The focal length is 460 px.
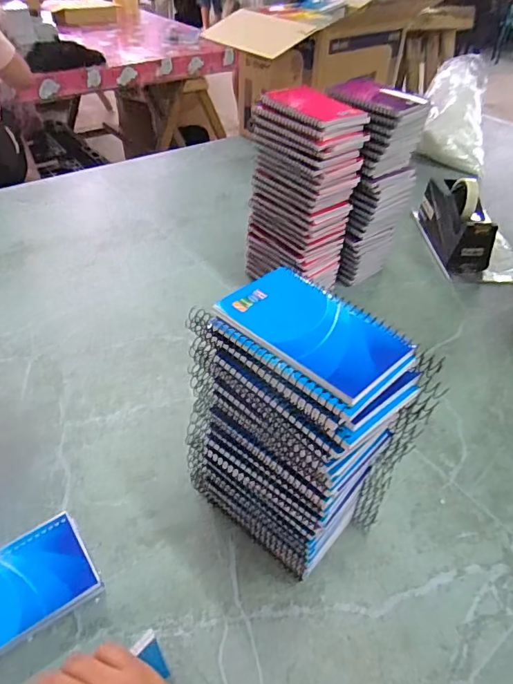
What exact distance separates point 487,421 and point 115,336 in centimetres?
53.2

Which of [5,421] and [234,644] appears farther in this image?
[5,421]

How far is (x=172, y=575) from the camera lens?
1.470ft

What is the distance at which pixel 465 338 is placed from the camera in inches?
27.67

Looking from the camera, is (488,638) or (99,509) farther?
(99,509)

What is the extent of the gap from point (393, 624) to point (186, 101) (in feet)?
8.349

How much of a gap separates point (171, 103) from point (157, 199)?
1691mm

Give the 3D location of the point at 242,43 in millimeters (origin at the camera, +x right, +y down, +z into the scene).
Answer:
(-32, -679, 1053)

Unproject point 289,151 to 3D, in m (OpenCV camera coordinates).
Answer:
(0.045, -0.263, 0.638)

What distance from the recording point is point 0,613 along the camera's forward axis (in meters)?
0.394

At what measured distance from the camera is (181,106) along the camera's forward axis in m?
2.414

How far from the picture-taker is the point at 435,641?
416 mm

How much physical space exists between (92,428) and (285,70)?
38.22 inches

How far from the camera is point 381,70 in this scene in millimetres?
1211

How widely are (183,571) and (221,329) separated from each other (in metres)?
0.259

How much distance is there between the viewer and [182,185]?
3.500ft

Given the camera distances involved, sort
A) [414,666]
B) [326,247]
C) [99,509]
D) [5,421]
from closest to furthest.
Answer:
[414,666], [99,509], [5,421], [326,247]

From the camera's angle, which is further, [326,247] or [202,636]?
[326,247]

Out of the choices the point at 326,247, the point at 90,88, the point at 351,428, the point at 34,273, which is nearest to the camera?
the point at 351,428

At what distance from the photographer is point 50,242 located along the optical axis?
2.867 ft

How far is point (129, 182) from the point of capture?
109.9 cm

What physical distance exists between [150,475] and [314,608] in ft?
0.721

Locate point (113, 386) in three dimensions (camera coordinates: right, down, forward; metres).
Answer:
(-0.193, 0.060, 0.621)
